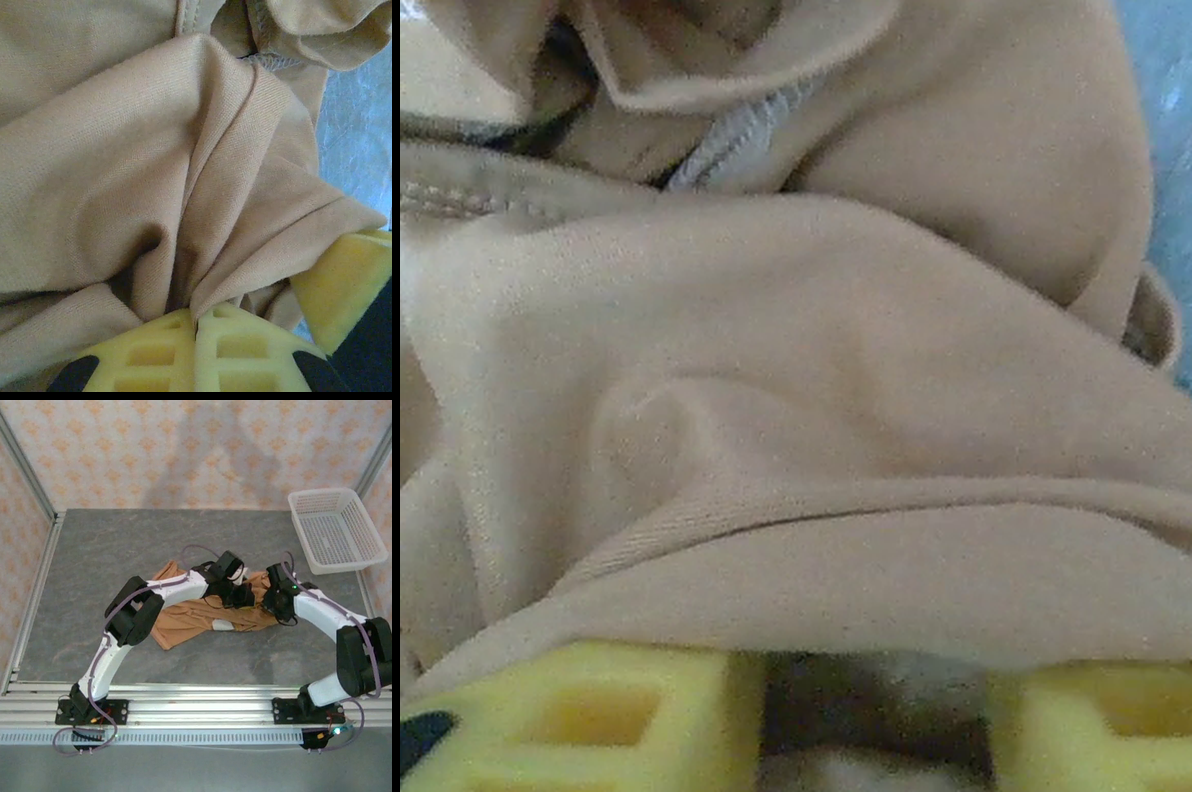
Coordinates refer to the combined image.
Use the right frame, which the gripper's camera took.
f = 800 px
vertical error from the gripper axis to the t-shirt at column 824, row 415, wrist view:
up by 2.4 cm
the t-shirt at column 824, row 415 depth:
9.1 cm
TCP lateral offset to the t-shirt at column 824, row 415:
left by 0.6 cm
